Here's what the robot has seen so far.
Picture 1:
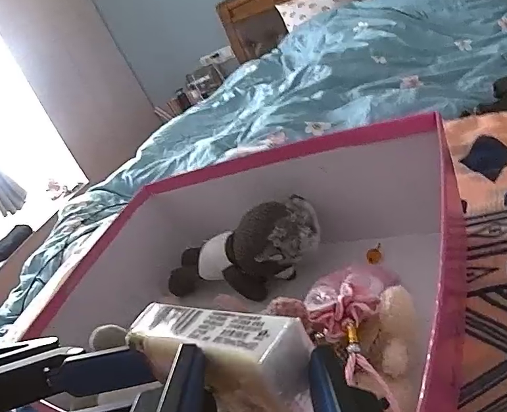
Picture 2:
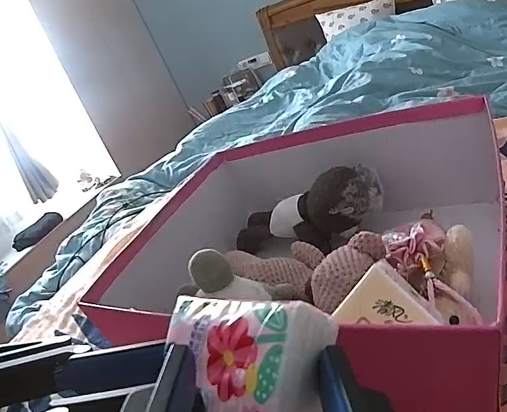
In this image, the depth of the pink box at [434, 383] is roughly 15 centimetres.
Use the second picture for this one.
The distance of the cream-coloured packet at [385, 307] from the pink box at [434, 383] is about 6 centimetres.
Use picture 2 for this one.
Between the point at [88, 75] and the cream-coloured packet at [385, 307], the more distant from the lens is the point at [88, 75].
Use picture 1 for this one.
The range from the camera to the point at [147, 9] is 244 centimetres.
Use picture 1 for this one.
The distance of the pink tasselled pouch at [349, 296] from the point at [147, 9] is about 274 centimetres.
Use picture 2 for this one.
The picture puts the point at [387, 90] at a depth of 109 centimetres.
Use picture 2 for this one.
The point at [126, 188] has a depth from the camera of 131 centimetres.
